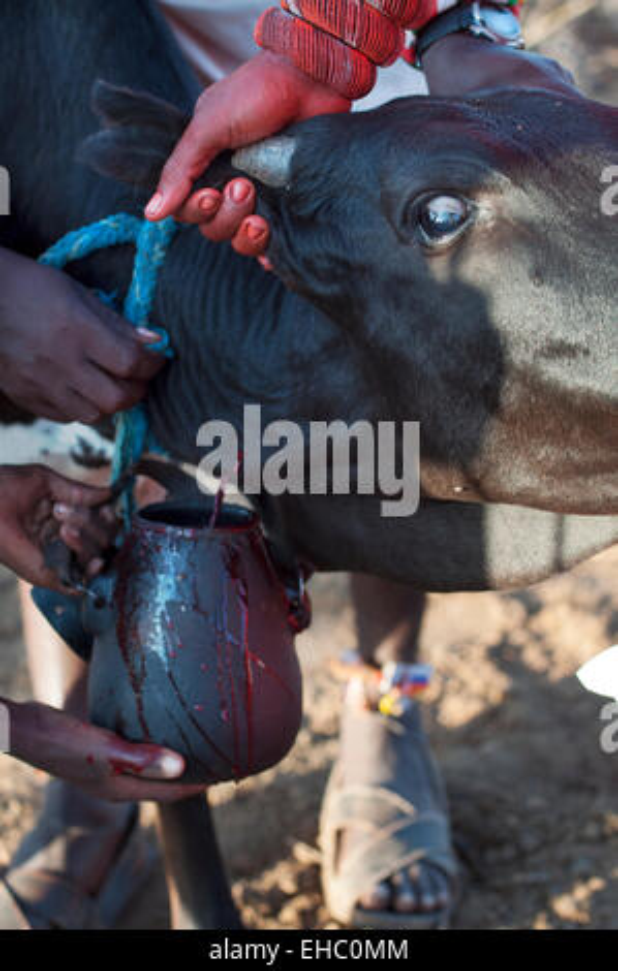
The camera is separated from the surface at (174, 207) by 119.0 cm.
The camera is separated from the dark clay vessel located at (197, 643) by 121.9 cm.
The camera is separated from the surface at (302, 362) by 124.4 cm.
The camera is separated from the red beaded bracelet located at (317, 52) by 118.8 cm.
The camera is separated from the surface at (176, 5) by 164.6 cm.
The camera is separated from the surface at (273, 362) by 126.3 cm.
